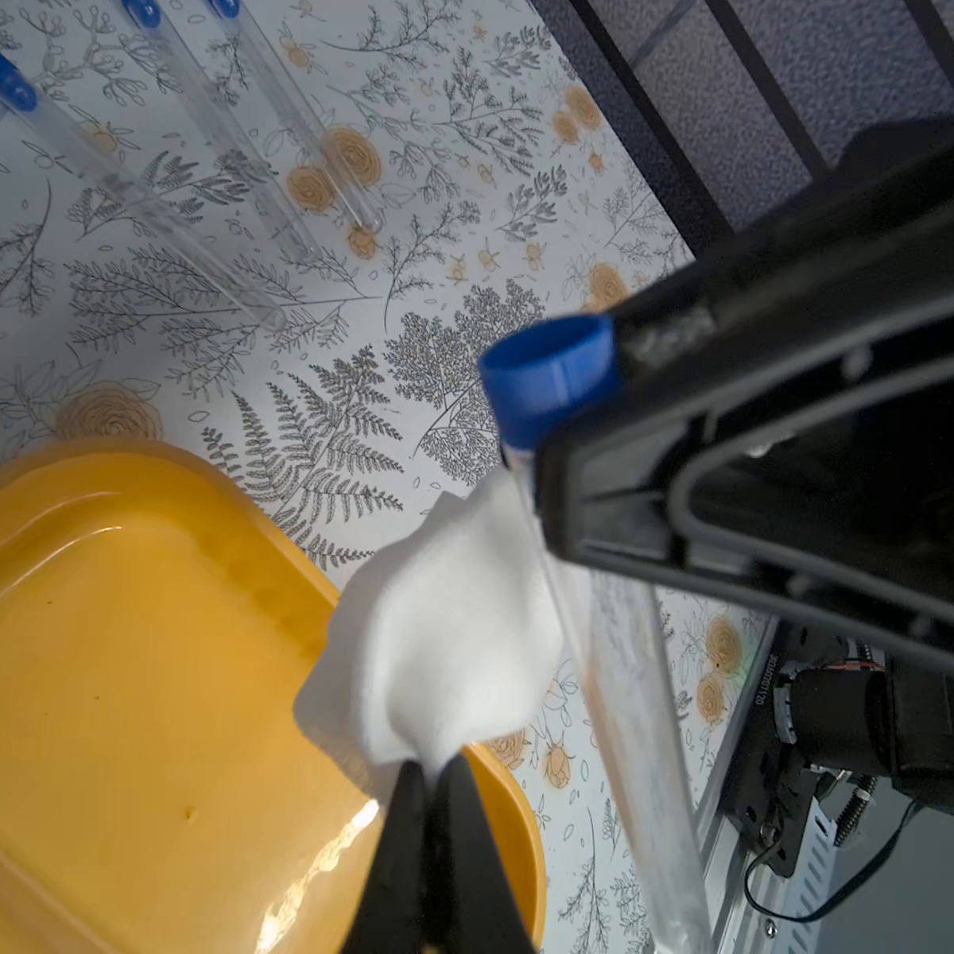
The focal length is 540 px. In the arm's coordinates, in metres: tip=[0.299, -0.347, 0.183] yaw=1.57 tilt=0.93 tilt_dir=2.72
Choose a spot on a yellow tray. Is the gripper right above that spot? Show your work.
Yellow tray: pixel (61, 657)
Going straight down, the gripper lands at: (245, 724)
Error right in the picture ≈ -0.071 m
Error up in the picture ≈ 0.024 m
Picture right, in the arm's axes = (cos(yaw), sin(yaw)) = (cos(1.57), sin(1.57)) = (0.001, 1.000)
Picture up, in the arm's axes = (-sin(yaw), cos(yaw)) = (-1.000, 0.001)
Move = error right · picture right + error up · picture up = -0.071 · (0.001, 1.000) + 0.024 · (-1.000, 0.001) = (-0.024, -0.071) m
New position = tip + move = (0.299, -0.347) + (-0.024, -0.071) = (0.275, -0.418) m
Distance to move = √((-0.024)² + (-0.071)²) = 0.075 m
Lined up (within 0.02 m)? 0.075 ≥ 0.02, so no
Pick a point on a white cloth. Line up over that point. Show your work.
White cloth: pixel (437, 664)
Going straight down, the gripper lands at: (245, 724)
Error right in the picture ≈ -0.003 m
Error up in the picture ≈ 0.017 m
Picture right, in the arm's axes = (cos(yaw), sin(yaw)) = (cos(1.57), sin(1.57)) = (0.001, 1.000)
Picture up, in the arm's axes = (-sin(yaw), cos(yaw)) = (-1.000, 0.001)
Move = error right · picture right + error up · picture up = -0.003 · (0.001, 1.000) + 0.017 · (-1.000, 0.001) = (-0.017, -0.003) m
New position = tip + move = (0.299, -0.347) + (-0.017, -0.003) = (0.282, -0.350) m
Distance to move = √((-0.017)² + (-0.003)²) = 0.017 m
Already lined up (within 0.02 m)? 0.017 < 0.02, so yes
